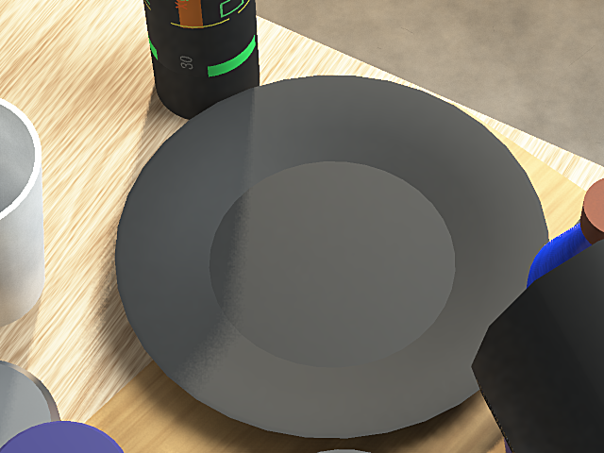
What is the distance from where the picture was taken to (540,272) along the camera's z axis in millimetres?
773

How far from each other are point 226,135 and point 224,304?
0.103 meters

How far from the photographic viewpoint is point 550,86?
6.935 ft

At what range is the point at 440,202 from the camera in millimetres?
973

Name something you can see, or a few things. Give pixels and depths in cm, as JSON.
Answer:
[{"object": "plate", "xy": [326, 254], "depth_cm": 95.8}]

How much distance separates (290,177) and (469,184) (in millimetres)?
97

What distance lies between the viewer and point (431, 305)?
938 mm

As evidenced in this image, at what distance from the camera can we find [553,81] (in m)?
2.118

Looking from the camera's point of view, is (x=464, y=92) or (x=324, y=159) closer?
(x=324, y=159)

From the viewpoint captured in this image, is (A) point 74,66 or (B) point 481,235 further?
(A) point 74,66

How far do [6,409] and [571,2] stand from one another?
1.438 m

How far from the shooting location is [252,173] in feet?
3.234

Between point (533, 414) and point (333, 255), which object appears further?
point (333, 255)

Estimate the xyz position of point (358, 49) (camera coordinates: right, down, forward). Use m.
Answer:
(0.067, -0.210, 2.151)

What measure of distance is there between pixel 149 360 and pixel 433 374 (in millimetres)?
147

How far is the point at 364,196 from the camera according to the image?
3.208ft

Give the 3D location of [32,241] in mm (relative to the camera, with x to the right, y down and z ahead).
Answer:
(-134, 7, 900)

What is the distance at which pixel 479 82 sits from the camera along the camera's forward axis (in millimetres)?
2119
